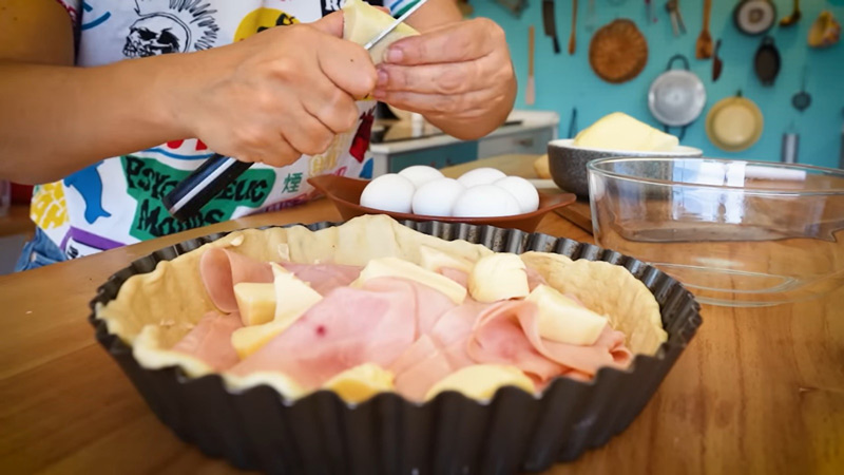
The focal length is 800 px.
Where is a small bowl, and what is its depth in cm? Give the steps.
Position in the image: (355, 188)
Opposite edges: (308, 182), (574, 201)
Span in pixels = √((574 − 308)² + (201 − 182)²) = 267 px
Physical span ≈ 24.7 cm
Depth = focal length × physical span ÷ span in pixels = 800 × 24.7 ÷ 267 = 74.0 cm
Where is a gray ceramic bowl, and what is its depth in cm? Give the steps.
Position in the image: (579, 157)
Opposite edges: (550, 167), (701, 150)
Span in pixels = √((701 − 550)² + (167 − 150)²) = 152 px
Physical span ≈ 16.7 cm
Depth = focal length × physical span ÷ span in pixels = 800 × 16.7 ÷ 152 = 87.9 cm
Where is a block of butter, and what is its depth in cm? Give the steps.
Position in the image: (625, 135)
Opposite edges: (578, 133), (678, 140)
Span in pixels = √((678 − 578)² + (140 − 133)²) = 100 px
Physical span ≈ 11.1 cm
Depth = focal length × physical span ÷ span in pixels = 800 × 11.1 ÷ 100 = 88.8 cm
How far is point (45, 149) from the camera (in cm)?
67.0
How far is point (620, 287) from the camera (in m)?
0.543
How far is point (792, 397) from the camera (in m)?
0.498
